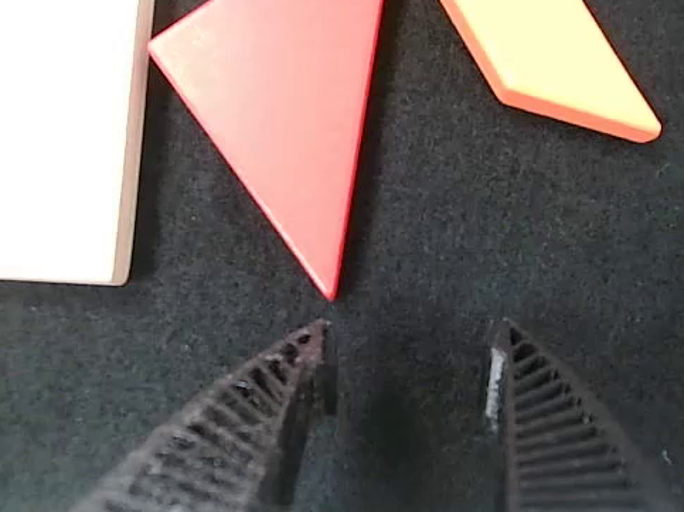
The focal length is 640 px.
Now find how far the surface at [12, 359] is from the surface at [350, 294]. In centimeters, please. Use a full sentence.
From the surface at [350, 294] to the surface at [12, 359] it is 7.6 centimeters.

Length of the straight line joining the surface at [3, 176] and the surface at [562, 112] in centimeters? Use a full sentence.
In the real scene, the surface at [3, 176] and the surface at [562, 112] are separated by 12.5 centimeters, point to point.

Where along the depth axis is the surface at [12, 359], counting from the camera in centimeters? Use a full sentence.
In camera coordinates, the surface at [12, 359] has a depth of 14.7 centimeters.

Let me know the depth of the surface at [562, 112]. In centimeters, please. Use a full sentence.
Measured from the camera, the surface at [562, 112] is 14.3 centimeters away.

